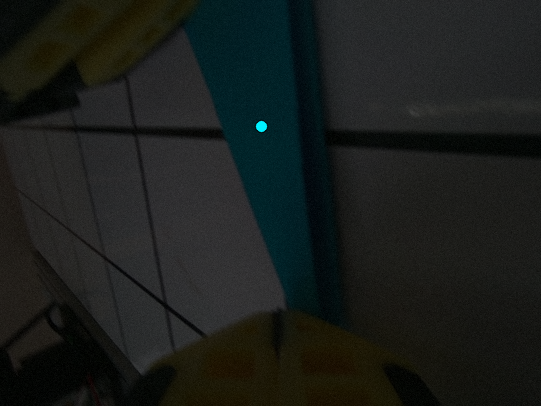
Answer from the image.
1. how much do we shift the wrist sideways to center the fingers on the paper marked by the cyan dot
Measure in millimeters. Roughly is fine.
Left: 5mm
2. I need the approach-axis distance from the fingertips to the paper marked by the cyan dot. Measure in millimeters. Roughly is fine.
25mm
